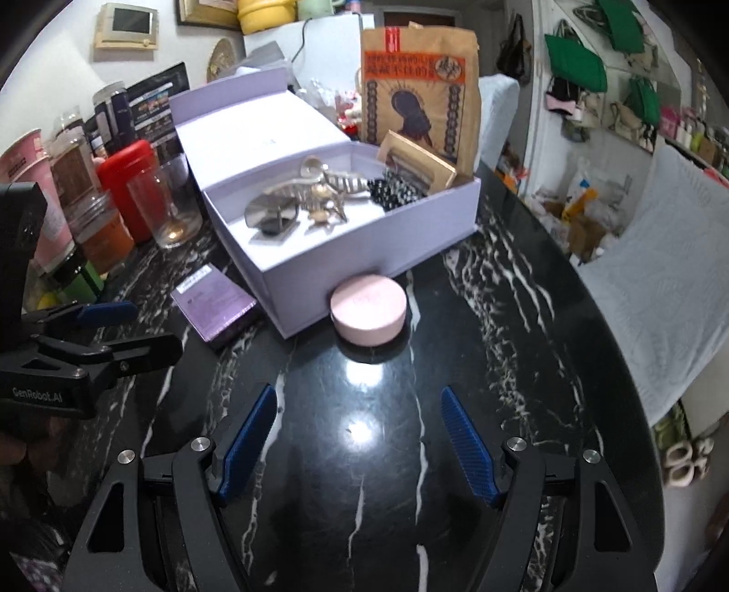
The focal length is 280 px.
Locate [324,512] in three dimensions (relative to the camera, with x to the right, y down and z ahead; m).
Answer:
(-0.017, 0.102, 0.114)

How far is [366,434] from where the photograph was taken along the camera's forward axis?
0.143 m

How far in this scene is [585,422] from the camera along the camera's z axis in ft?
0.412

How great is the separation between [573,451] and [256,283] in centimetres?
24.0

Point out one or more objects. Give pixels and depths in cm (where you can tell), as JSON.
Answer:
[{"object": "flat purple packet", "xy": [214, 305], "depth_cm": 19.9}, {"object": "brown paper bag", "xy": [419, 87], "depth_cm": 26.5}, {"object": "round pink compact", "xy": [368, 310], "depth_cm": 17.6}, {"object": "open lilac box", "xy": [365, 246], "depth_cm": 19.1}, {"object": "towel-draped rack", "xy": [675, 283]}]

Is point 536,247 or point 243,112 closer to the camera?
point 536,247

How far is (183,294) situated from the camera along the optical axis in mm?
213

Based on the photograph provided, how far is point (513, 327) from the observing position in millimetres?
184

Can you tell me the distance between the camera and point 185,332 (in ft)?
0.670

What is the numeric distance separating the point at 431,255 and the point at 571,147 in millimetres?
2115

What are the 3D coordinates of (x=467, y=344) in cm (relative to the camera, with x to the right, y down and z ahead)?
(7.3, 2.2, 17.9)

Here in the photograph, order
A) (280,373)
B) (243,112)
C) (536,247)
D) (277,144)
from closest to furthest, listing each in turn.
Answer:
(280,373) → (536,247) → (277,144) → (243,112)

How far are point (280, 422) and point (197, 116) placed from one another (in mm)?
499

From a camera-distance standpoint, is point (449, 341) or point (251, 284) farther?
point (251, 284)

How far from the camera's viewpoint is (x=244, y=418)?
8.9 centimetres

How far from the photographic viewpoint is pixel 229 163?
29.9 cm

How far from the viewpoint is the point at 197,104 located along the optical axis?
1.051 ft

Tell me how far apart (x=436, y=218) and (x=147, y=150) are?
413 mm
